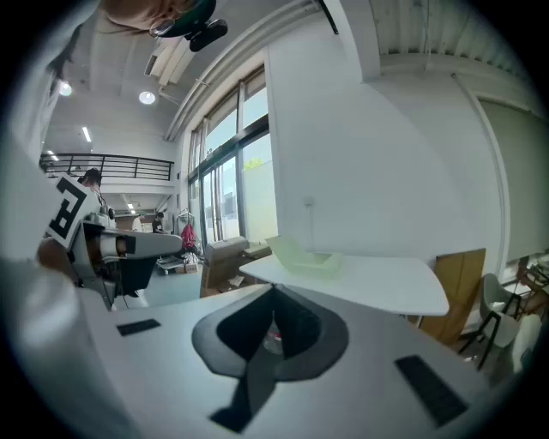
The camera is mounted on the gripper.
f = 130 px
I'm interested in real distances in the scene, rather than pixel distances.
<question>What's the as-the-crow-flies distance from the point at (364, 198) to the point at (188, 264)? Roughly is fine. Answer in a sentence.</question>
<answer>Measured in 3D, the distance from the point at (364, 198) to the point at (188, 264) is 3.4 m.</answer>
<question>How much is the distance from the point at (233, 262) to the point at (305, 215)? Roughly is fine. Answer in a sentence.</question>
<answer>As the crow flies, the point at (233, 262) to the point at (305, 215) is 0.9 m.</answer>
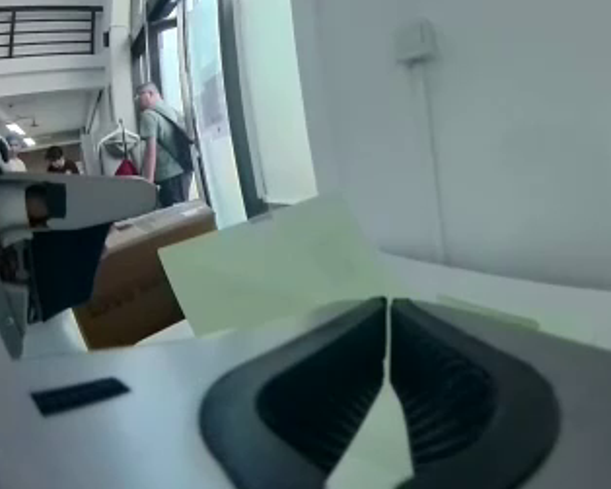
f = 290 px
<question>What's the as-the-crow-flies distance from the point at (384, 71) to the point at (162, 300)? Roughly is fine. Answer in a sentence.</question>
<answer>Measured in 3D, the distance from the point at (384, 71) to the point at (162, 300) is 0.9 m.</answer>
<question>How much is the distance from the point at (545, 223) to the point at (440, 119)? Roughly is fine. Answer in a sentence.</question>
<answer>As the crow flies, the point at (545, 223) to the point at (440, 119) is 0.3 m.</answer>
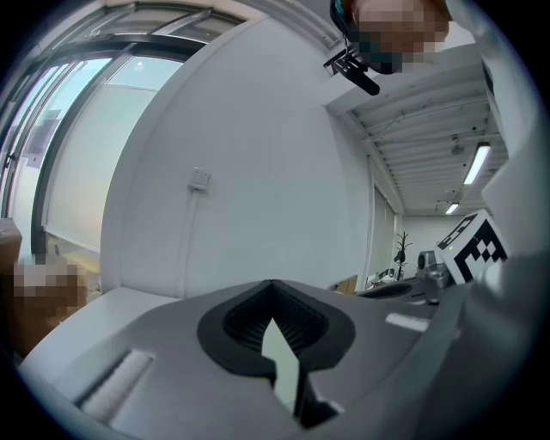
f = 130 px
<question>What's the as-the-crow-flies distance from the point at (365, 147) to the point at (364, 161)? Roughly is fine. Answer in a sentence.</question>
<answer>Measured in 3D, the distance from the point at (365, 147) to the point at (364, 161) is 0.2 m.</answer>
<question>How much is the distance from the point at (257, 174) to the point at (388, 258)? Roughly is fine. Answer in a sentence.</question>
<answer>As the crow flies, the point at (257, 174) to the point at (388, 258) is 3.9 m.</answer>
